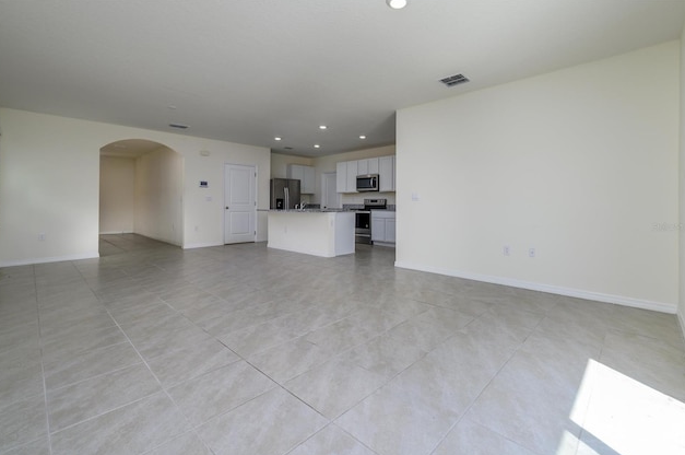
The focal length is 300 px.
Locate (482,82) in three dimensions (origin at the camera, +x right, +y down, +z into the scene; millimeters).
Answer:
(1741, -1803, 3762)

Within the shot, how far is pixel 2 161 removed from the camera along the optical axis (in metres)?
4.76

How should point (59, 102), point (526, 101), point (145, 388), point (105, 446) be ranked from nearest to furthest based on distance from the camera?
point (105, 446), point (145, 388), point (526, 101), point (59, 102)

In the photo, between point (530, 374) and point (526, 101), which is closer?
point (530, 374)

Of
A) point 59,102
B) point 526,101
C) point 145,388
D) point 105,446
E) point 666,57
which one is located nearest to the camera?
point 105,446

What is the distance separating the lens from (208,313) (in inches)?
111

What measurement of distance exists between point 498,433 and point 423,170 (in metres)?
3.77

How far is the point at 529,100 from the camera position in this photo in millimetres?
3647

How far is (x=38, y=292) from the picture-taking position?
3.44 m

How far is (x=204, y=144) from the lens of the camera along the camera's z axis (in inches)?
278

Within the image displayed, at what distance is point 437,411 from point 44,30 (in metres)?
4.26

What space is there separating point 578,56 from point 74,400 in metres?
4.89

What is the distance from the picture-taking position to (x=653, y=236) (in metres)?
2.98

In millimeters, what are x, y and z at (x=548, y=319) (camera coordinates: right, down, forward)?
(1848, 825, 2712)

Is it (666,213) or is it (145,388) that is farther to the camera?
(666,213)

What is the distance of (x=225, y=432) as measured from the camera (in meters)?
1.32

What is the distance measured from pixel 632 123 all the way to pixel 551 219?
1174 mm

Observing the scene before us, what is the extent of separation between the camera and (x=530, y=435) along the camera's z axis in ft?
4.34

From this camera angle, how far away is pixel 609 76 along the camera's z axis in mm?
3155

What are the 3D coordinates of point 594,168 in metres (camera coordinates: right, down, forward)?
(2.71, -0.63, 3.26)

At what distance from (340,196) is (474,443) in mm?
8131

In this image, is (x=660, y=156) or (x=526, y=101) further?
(x=526, y=101)

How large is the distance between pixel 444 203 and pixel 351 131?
9.34ft
